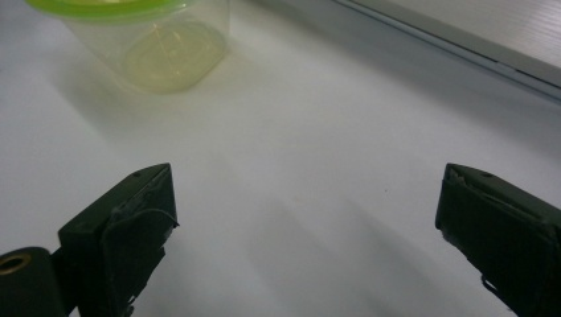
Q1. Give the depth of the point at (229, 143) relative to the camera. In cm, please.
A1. 15.3 cm.

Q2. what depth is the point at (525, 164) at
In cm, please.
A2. 13.5 cm.

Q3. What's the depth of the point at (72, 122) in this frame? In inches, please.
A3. 6.7 in.

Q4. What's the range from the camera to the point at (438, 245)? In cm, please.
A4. 11.9 cm.

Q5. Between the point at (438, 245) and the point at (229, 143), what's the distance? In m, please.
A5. 0.108 m.

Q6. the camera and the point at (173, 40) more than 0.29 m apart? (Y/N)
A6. N.

